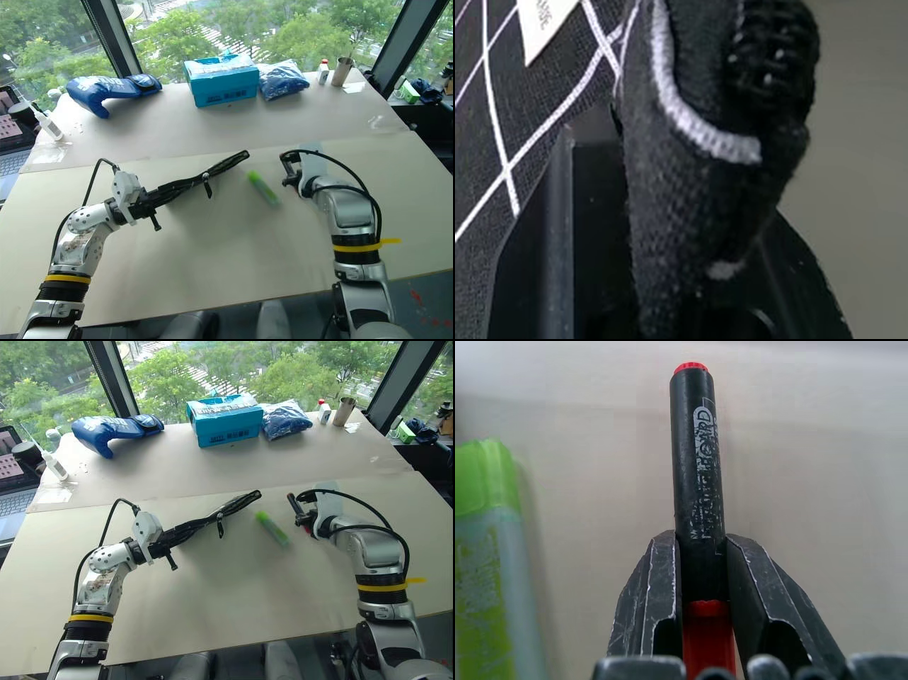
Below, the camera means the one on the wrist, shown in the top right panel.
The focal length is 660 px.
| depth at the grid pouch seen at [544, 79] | 13cm. |
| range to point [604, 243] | 7cm. |
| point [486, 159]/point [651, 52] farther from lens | Point [486, 159]. |
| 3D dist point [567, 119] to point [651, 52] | 6cm. |
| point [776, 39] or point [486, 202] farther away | Point [486, 202]. |
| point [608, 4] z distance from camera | 12cm. |
